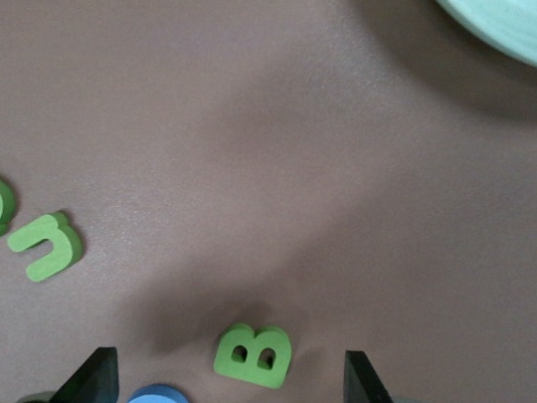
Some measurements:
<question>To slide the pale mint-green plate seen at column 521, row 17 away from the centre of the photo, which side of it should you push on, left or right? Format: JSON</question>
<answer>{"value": "left"}</answer>
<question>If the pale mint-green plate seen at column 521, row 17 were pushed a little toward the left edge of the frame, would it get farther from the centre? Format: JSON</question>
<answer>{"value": "no"}</answer>
